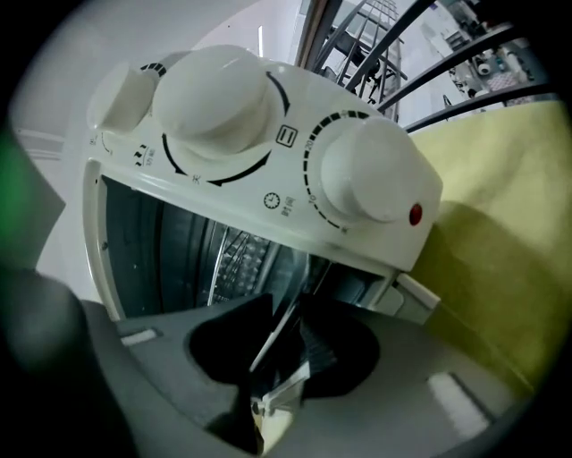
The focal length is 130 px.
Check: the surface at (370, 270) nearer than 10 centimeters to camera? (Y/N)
Y

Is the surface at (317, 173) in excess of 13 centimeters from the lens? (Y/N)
N

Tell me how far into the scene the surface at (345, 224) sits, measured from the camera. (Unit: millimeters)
Close to 57 millimeters.

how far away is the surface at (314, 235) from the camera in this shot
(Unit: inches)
Maybe 2.3 inches.

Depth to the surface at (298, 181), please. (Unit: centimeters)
Estimated at 6.2 centimeters.

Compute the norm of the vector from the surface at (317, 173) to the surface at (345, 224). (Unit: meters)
Close to 0.028 meters.

